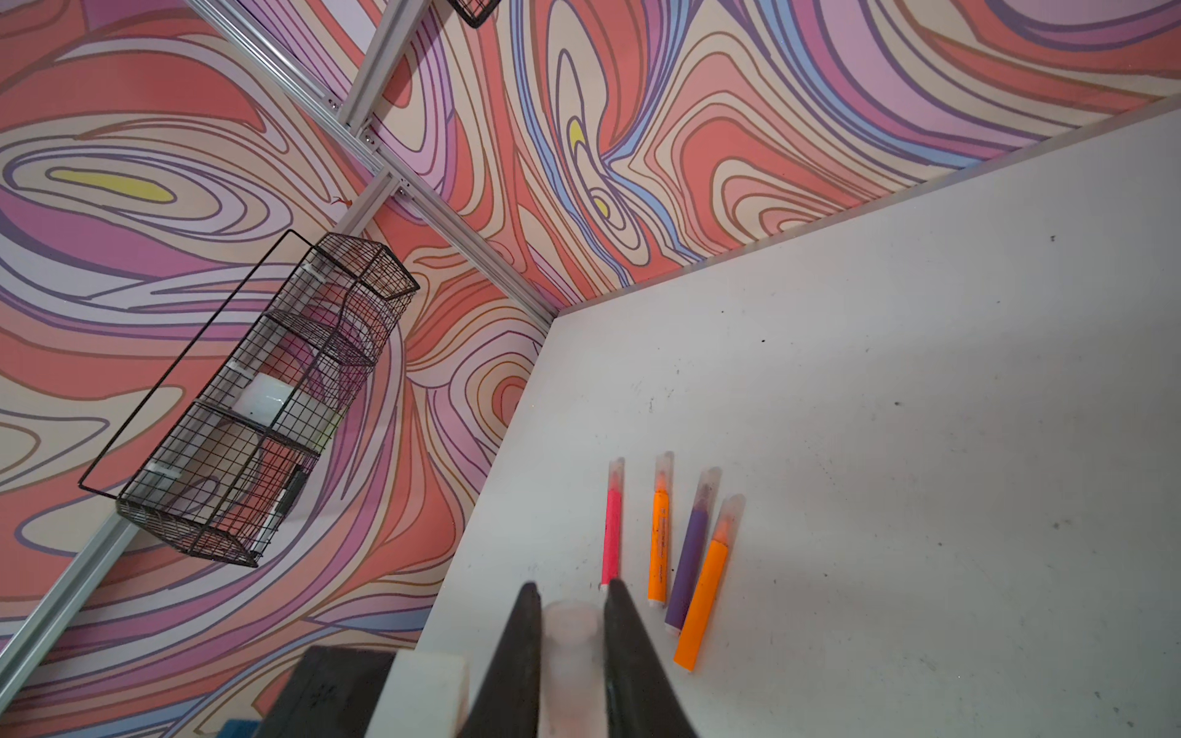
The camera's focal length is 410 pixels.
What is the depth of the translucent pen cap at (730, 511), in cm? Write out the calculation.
True size ≈ 4.3 cm
Endpoints: (721, 542), (736, 494)
Size in pixels = sqrt((736 - 721)^2 + (542 - 494)^2) = 50 px
Distance = focal length * true size / size in pixels = 410 * 4.3 / 50 = 35.3 cm
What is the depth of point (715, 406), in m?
0.444
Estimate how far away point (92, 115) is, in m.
0.481
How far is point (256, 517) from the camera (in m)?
0.522
